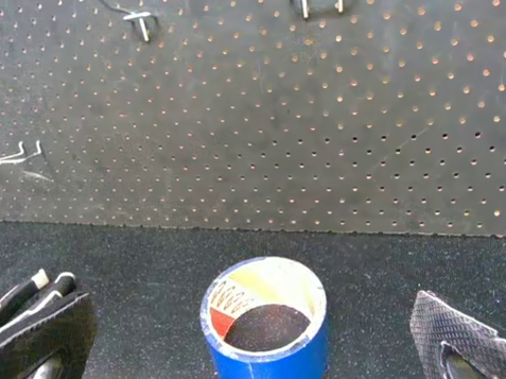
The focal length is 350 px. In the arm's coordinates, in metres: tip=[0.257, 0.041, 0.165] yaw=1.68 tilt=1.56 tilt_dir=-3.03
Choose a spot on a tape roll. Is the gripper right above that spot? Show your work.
Tape roll: at (263, 304)
Where the gripper would land: below the picture
Error right in the picture ≈ -0.015 m
Error up in the picture ≈ 0.138 m
Picture right, in the arm's axes = (cos(yaw), sin(yaw)) = (cos(1.68), sin(1.68)) = (-0.109, 0.994)
Picture up, in the arm's axes = (-sin(yaw), cos(yaw)) = (-0.994, -0.109)
Move = error right · picture right + error up · picture up = -0.015 · (-0.109, 0.994) + 0.138 · (-0.994, -0.109) = (-0.136, -0.030) m
New position = tip + move = (0.257, 0.041) + (-0.136, -0.030) = (0.121, 0.011) m
Distance to move = √((-0.136)² + (-0.030)²) = 0.139 m
Lined up (within 0.02 m)? 0.139 ≥ 0.02, so no
